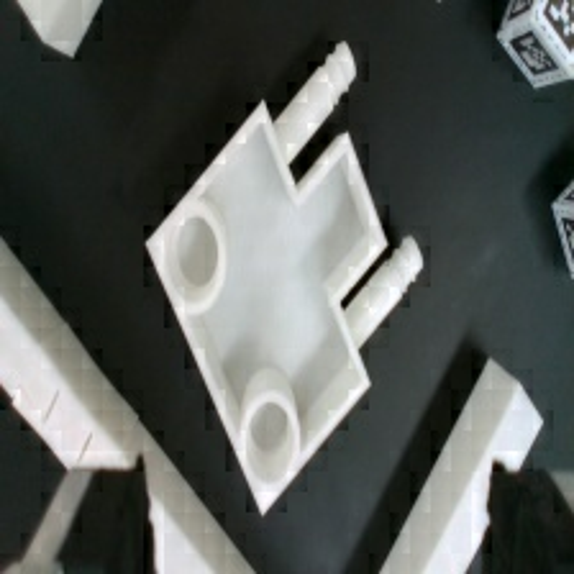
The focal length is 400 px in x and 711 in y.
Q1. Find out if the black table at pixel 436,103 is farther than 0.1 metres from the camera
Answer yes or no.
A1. Yes.

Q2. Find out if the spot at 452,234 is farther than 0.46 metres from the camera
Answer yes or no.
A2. No.

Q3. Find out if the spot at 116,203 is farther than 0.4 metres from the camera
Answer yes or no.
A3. No.

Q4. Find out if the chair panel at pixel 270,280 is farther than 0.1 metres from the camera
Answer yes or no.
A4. Yes.

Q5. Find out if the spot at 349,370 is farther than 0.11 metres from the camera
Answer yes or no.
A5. Yes.

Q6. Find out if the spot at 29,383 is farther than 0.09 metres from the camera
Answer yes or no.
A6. Yes.

